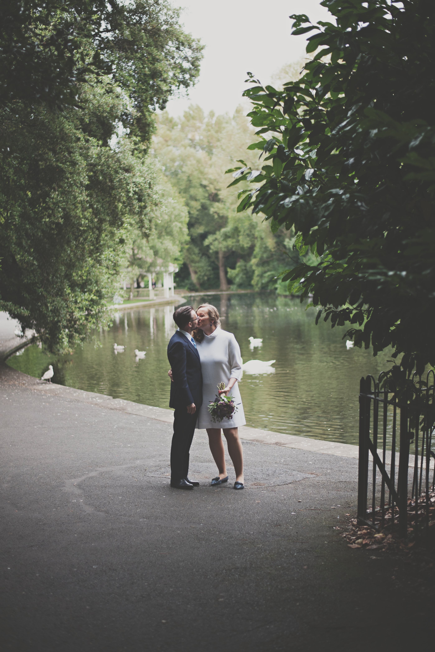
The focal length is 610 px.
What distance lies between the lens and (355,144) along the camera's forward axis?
3.40 meters

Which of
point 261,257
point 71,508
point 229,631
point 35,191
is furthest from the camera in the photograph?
point 261,257

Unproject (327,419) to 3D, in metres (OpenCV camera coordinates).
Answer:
(2.13, 1.82, 11.85)

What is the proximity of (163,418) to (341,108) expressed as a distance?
7.28 metres

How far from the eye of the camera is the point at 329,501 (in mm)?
5758

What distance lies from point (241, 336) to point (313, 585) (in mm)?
23367

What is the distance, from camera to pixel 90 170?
15.5m

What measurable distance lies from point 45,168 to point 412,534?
41.8 feet

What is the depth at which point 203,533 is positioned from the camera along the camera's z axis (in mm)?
4926

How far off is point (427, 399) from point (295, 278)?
1.30 metres

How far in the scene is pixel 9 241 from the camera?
14641 mm

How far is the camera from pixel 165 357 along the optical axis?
69.1 ft

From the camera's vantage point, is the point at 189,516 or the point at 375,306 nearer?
the point at 375,306

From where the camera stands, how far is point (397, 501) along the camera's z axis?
4.57m

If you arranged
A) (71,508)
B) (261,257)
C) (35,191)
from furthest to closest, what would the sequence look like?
(261,257) → (35,191) → (71,508)

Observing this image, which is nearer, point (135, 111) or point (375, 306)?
point (375, 306)

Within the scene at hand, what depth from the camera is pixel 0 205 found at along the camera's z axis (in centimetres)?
1451

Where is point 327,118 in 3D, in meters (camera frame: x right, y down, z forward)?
(0.72, -1.35, 3.98)

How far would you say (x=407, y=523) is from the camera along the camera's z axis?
193 inches

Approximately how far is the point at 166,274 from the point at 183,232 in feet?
25.9

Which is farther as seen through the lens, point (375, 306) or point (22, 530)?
point (22, 530)

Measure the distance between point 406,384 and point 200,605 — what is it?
2.03 metres

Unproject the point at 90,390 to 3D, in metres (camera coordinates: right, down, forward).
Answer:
(-3.23, 1.65, 15.53)
